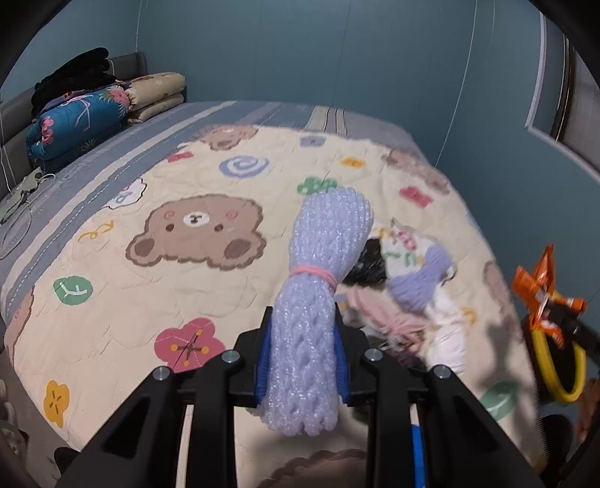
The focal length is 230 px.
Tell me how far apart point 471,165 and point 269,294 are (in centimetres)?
134.5

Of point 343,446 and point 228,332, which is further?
point 228,332

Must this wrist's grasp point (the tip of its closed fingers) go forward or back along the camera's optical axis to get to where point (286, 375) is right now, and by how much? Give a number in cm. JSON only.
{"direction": "back", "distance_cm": 5.1}

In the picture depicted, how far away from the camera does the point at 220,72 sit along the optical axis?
50.18 inches

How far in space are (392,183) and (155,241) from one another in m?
0.503

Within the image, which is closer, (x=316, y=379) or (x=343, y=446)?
(x=316, y=379)

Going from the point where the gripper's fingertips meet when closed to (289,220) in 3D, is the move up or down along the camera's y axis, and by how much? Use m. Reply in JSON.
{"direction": "up", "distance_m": 0.091}

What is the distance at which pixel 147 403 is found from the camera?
1.97 inches

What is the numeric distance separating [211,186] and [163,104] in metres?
1.418

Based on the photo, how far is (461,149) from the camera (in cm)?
107.9

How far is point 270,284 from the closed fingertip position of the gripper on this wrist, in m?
0.162

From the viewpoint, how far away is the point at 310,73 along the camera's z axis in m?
1.224

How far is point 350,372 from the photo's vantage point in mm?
71

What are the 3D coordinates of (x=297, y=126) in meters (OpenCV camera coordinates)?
(-0.010, -0.583, 0.929)

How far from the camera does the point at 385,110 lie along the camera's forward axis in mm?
1295

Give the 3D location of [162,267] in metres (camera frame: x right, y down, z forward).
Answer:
(-0.193, 0.017, 0.284)

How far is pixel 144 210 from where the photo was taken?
0.361m

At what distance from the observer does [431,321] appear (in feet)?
0.819

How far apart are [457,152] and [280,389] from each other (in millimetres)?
1647

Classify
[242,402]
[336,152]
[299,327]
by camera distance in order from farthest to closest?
[336,152] > [299,327] > [242,402]

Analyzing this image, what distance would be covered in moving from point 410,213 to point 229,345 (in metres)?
0.401

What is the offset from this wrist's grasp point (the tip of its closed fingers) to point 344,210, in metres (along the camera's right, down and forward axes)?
(0.028, -0.063, 0.009)

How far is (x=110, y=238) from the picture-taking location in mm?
297

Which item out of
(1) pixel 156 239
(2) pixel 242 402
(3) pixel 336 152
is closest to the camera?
(2) pixel 242 402

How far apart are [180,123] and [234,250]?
1058mm

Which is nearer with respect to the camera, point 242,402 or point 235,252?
point 242,402

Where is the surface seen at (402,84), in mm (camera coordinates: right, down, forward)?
(699, -1153, 1120)
